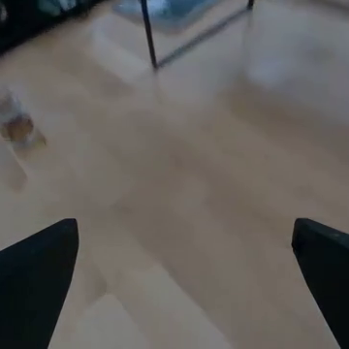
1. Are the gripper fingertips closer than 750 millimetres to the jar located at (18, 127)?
Yes
